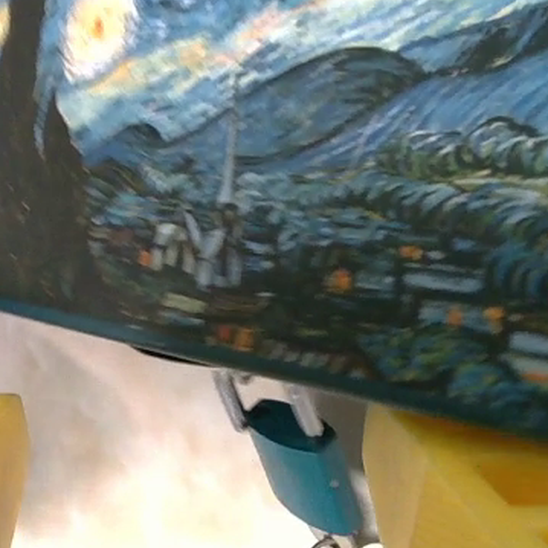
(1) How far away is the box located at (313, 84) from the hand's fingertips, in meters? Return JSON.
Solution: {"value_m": 0.055}
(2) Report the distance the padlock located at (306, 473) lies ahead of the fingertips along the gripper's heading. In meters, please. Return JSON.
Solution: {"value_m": 0.021}
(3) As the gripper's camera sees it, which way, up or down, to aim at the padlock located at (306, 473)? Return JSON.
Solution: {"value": "down"}
